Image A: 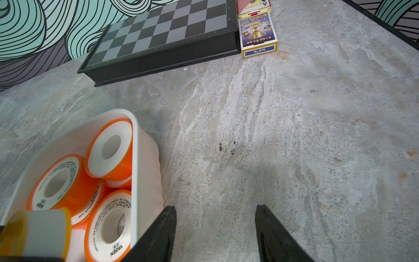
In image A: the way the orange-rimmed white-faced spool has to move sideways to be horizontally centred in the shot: right.
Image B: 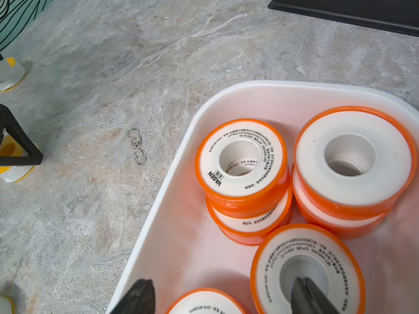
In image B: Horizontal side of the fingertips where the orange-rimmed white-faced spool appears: right
